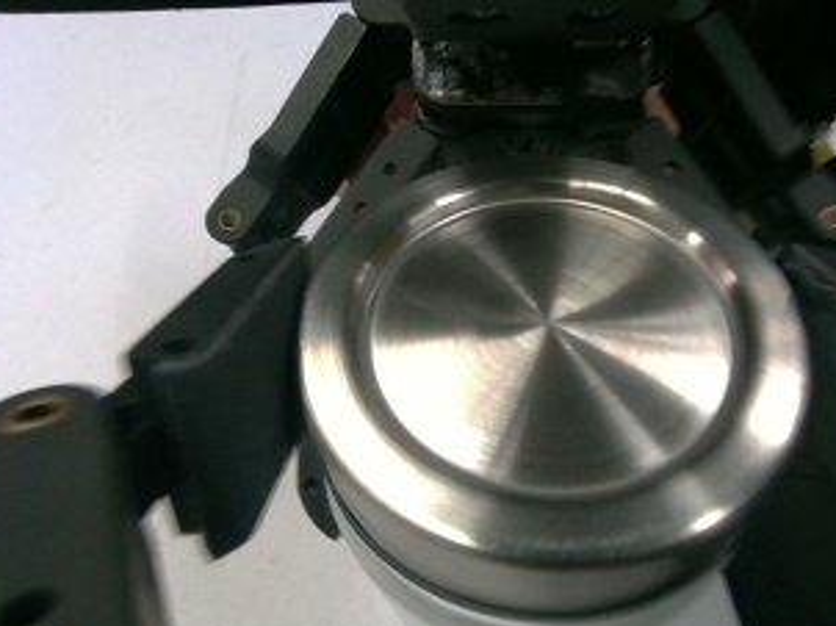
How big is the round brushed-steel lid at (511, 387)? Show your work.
Physical span: about 6.6 cm
Endpoints: (305, 387), (804, 387)
Apparent span = 804 - 305 = 499 px
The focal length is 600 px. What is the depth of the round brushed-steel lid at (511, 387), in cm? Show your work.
Distance = focal length * physical span / apparent span = 600 * 6.6 / 499 = 7.9 cm
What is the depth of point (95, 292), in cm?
28.1
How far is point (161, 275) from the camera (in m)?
0.288
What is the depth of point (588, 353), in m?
0.083
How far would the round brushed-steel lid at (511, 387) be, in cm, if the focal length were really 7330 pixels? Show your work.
Distance = focal length * physical span / apparent span = 7330 * 6.6 / 499 = 96.9 cm
